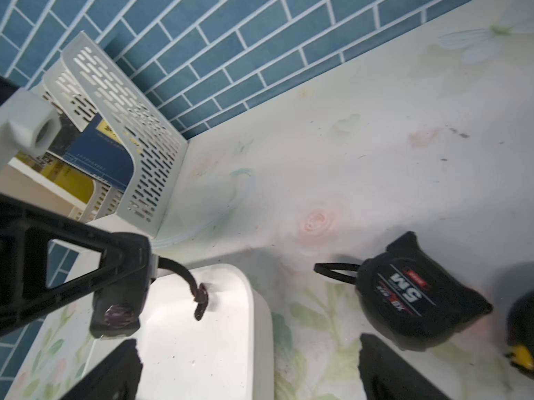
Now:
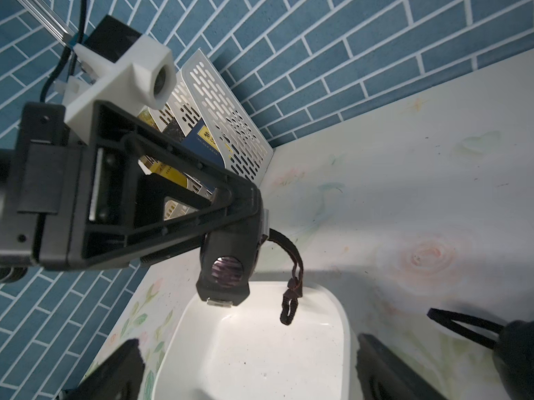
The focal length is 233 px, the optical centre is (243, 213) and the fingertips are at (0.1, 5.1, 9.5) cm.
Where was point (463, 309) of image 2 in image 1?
[339, 259]
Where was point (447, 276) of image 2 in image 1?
[329, 235]
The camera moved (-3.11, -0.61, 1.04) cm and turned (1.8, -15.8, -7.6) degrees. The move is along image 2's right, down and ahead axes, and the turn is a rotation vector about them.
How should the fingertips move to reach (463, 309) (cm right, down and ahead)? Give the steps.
In image 1: (339, 259)
Lens distortion: small
Corrected for the turn = (339, 259) rotated by (-1.8, 15.8, 7.6) degrees = (418, 295)
Parallax in x = 418 − 463 = -45 px
Pixels from centre = 418 − 243 = 175 px
Depth = (focal length × move right − pixels from centre × move ahead) / parallax = (233 × (-3.11) − 175 × 1.04) / (-45) = (-724.63 − 182) / (-45) = -906.63 / (-45) = 20.1 cm
Right of the camera ≈ 19.0 cm
Down from the camera ≈ 7.8 cm
From the fingertips = (right, down, depth) − fingertips = (19.0, 7.8, 20.1) − (0.1, 5.1, 9.5) = (18.9, 2.7, 10.6) cm
Would closing now pinch that exact spot? no
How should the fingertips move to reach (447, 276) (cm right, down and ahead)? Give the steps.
In image 1: (329, 235)
Lens distortion: small
Corrected for the turn = (329, 235) rotated by (-1.8, 15.8, 7.6) degrees = (408, 264)
Parallax in x = 408 − 447 = -39 px
Pixels from centre = 408 − 243 = 165 px
Depth = (focal length × move right − pixels from centre × move ahead) / parallax = (233 × (-3.11) − 165 × 1.04) / (-39) = (-724.63 − 171.6) / (-39) = -896.23 / (-39) = 23.0 cm
Right of the camera ≈ 20.2 cm
Down from the camera ≈ 5.7 cm
From the fingertips = (right, down, depth) − fingertips = (20.2, 5.7, 23.0) − (0.1, 5.1, 9.5) = (20.1, 0.6, 13.5) cm
Would closing now pinch that exact spot? no
